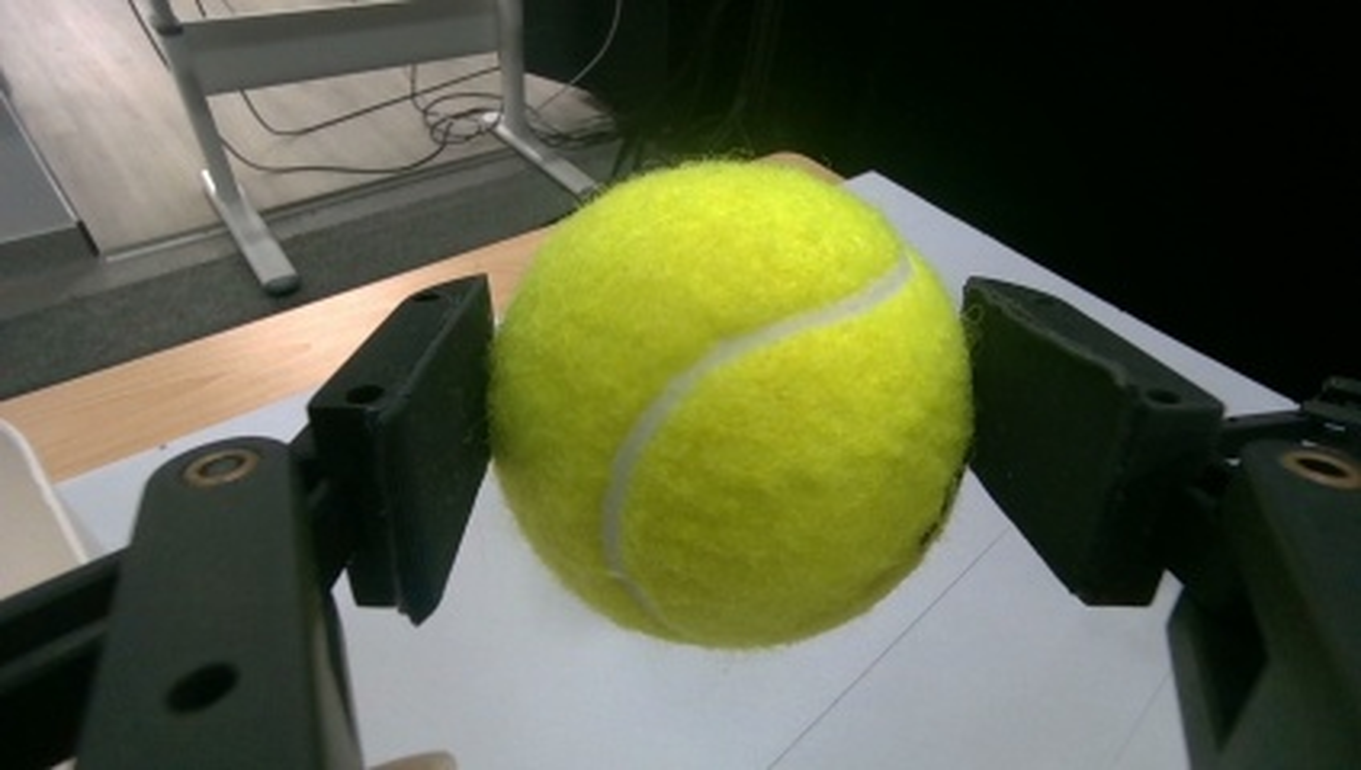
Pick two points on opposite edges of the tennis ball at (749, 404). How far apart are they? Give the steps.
True size ≈ 6.5 cm
Edge pixels: (492, 404), (970, 404)
Apparent size = 970 - 492 = 478 px
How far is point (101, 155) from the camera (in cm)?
168.6
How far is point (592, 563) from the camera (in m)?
0.09
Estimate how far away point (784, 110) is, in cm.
158.5
